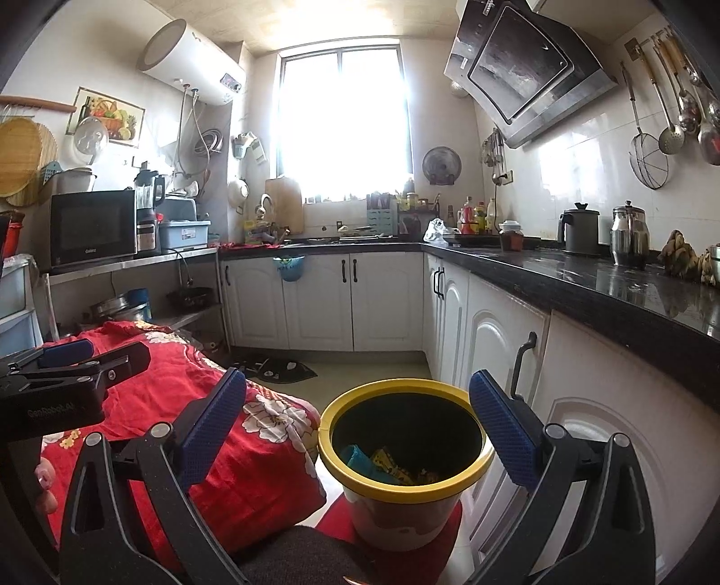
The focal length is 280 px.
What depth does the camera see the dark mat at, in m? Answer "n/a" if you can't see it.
1.56
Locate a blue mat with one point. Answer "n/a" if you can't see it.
n/a
